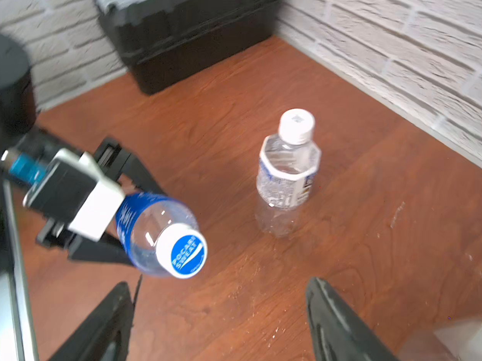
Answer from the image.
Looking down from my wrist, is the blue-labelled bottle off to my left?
Yes.

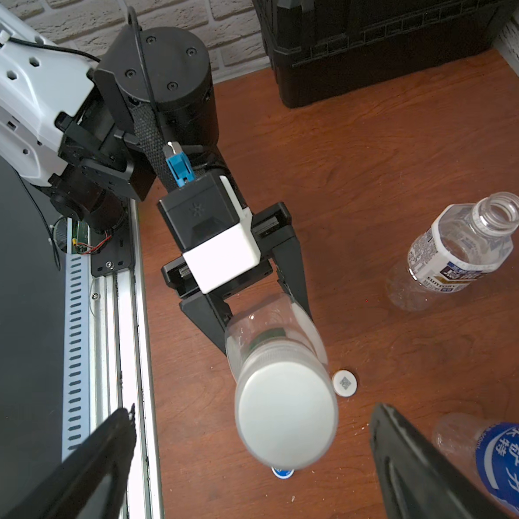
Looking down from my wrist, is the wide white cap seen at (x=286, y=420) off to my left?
No.

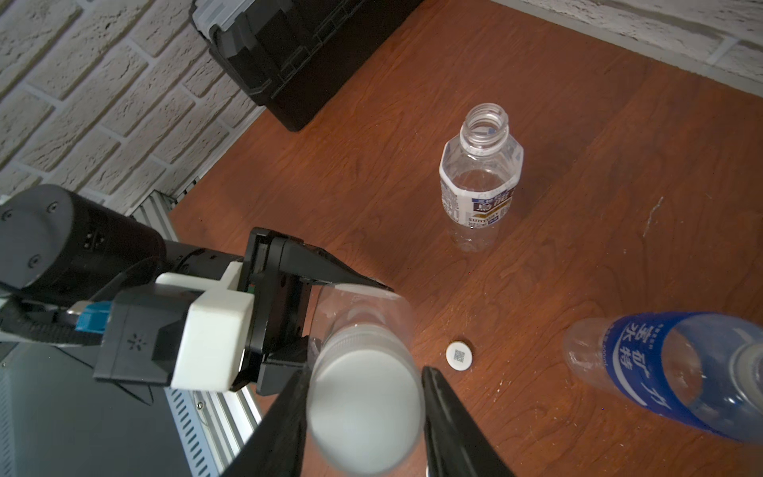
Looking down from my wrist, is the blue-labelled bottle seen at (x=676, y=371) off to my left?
No.

